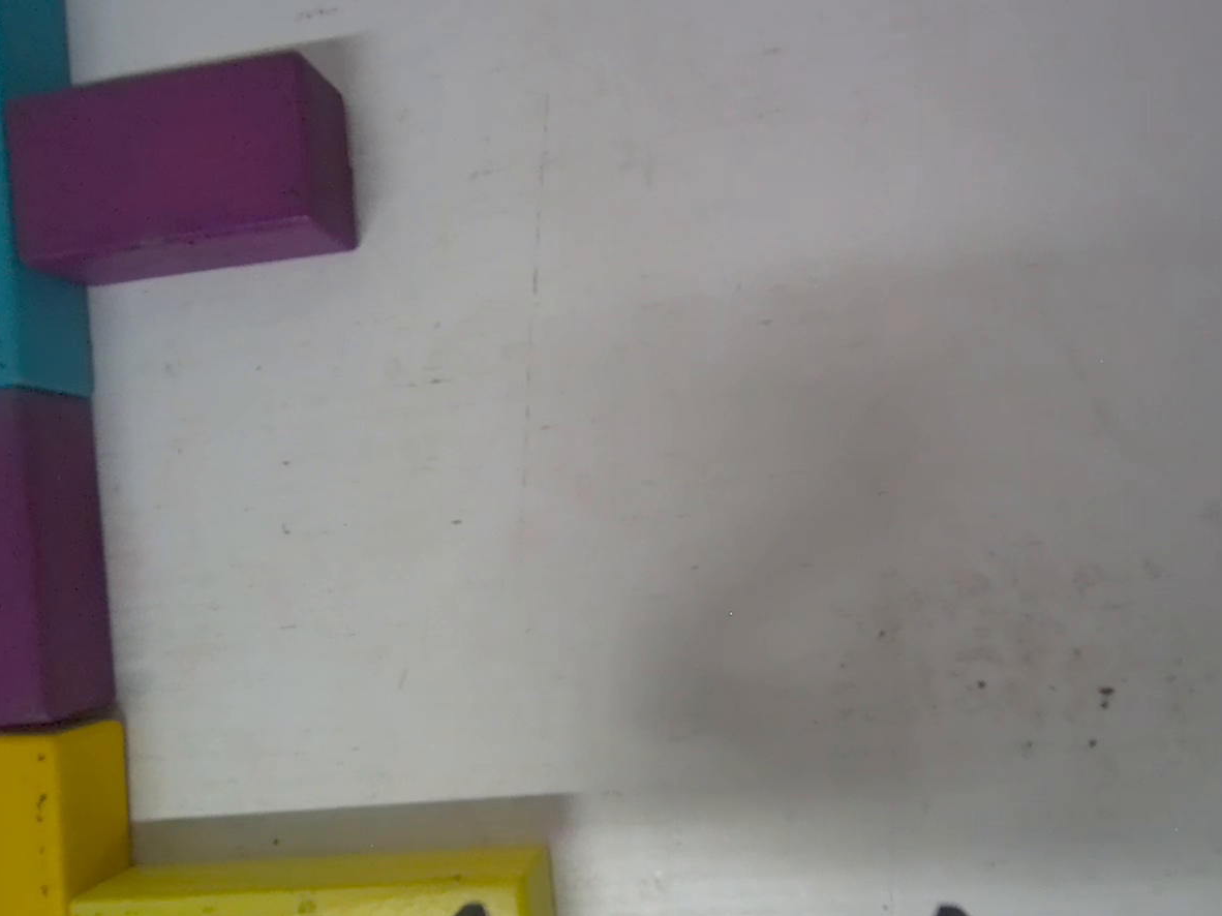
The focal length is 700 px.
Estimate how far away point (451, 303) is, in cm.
13.4
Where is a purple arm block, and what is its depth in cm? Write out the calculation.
Position in the image: (170, 173)
Edge pixels: (13, 194), (347, 146)
Size in the image = √((347 - 13)² + (194 - 146)²) = 337 px
Real size ≈ 6.2 cm
Depth = focal length × real size / size in the image = 700 × 6.2 / 337 = 12.9 cm
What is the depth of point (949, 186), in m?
0.12
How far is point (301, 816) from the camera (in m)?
0.14
